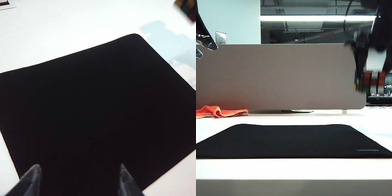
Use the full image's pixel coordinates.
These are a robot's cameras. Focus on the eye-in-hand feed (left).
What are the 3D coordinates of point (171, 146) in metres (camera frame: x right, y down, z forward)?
(0.124, 0.082, 0.314)

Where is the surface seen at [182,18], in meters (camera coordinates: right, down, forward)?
(0.247, -0.232, 0.546)

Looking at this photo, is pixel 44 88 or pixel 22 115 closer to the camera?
pixel 22 115

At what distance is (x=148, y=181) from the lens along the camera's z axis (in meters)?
0.28

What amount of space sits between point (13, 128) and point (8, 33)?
8.80 inches

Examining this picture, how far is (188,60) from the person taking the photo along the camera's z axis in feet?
1.47

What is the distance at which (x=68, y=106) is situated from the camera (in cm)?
32.3

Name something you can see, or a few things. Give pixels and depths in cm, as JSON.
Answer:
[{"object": "cube", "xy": [194, 8], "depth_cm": 34.4}]

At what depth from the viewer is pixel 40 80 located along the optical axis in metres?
0.34

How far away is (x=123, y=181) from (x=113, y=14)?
0.49 meters

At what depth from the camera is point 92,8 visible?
499mm

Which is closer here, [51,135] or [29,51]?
[51,135]

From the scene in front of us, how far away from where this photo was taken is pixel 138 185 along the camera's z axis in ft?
0.89

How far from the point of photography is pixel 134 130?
0.32m

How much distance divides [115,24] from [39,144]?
0.35 m

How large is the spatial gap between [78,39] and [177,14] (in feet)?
1.08

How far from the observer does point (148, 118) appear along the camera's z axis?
337mm
